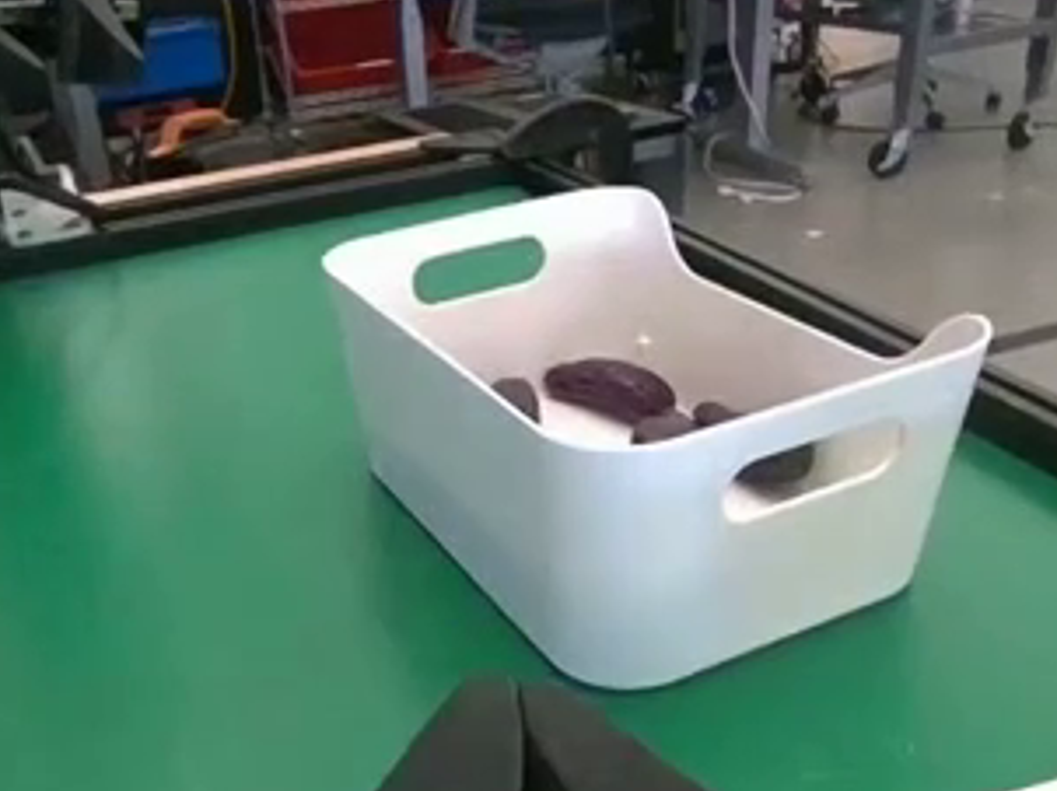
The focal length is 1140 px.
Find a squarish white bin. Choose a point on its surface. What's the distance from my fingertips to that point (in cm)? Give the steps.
Where the fingertips would meet: pixel (520, 720), depth ≈ 10.9 cm
Squarish white bin: pixel (656, 572), depth ≈ 28.8 cm
Forward = object depth - fingertip depth = 28.8 - 10.9 = 17.9 cm
Right of the fingertips ≈ 5.2 cm
Down from the fingertips ≈ -0.7 cm
Straight-line distance = √(forward² + right² + down²) = √(17.9² + 5.2² + (-0.7)²) = 18.7 cm
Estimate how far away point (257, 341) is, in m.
0.559
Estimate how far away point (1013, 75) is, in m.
3.837
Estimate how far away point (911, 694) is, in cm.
30.2
